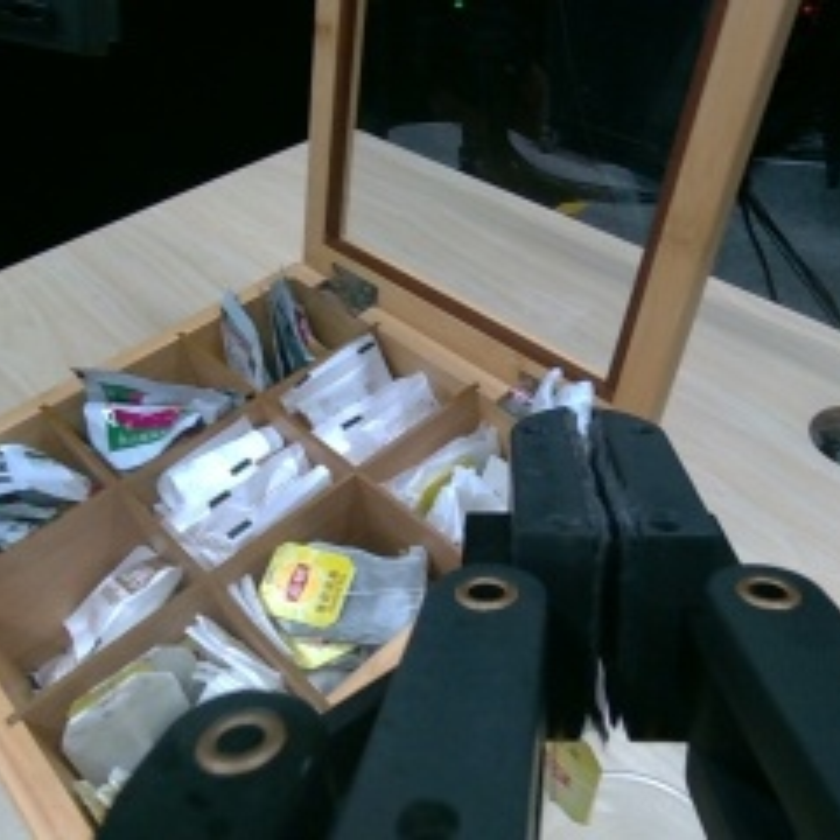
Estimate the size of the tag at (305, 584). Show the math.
Actual size ~ 3.1 cm
Edges: (267, 575), (345, 595)
Size in pixels = sqrt((345 - 267)**2 + (595 - 575)**2) = 81 px
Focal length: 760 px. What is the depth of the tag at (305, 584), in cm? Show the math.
Distance = focal length * actual size / size in pixels = 760 * 3.1 / 81 = 29.1 cm
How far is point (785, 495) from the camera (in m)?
0.393
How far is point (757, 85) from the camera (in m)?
0.242
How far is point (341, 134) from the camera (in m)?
0.381
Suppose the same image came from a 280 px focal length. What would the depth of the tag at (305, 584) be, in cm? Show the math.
Distance = focal length * actual size / size in pixels = 280 * 3.1 / 81 = 10.7 cm
